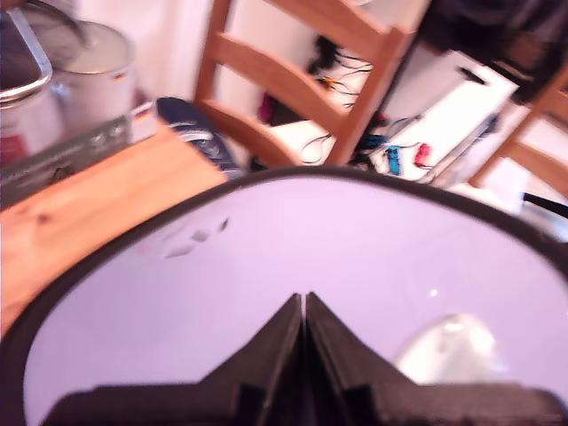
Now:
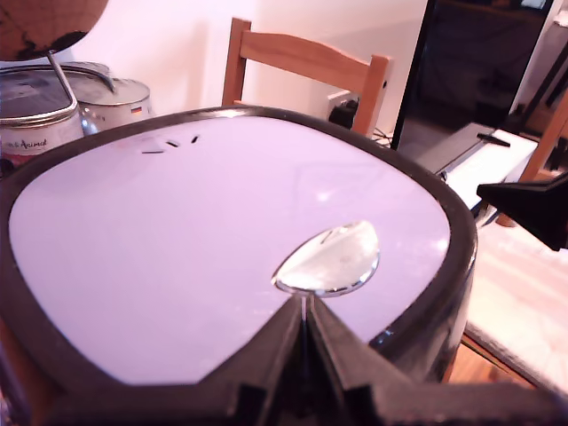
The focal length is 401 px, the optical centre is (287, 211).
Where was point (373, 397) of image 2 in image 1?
on the gripper
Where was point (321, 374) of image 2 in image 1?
on the gripper
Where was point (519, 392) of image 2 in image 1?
on the gripper
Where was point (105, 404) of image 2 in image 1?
on the gripper
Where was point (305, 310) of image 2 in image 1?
on the gripper
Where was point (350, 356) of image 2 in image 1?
on the gripper
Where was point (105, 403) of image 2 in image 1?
on the gripper
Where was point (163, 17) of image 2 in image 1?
out of view
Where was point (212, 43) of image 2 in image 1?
out of view
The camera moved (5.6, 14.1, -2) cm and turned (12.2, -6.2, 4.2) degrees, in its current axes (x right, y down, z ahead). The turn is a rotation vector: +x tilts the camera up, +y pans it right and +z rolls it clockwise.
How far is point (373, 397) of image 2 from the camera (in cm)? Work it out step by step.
In image 1: it moves with the camera, so can't triangulate
Depth by eye ≈ 5.5 cm
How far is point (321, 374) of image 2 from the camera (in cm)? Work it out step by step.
In image 1: it moves with the camera, so can't triangulate
Depth by eye ≈ 9.8 cm
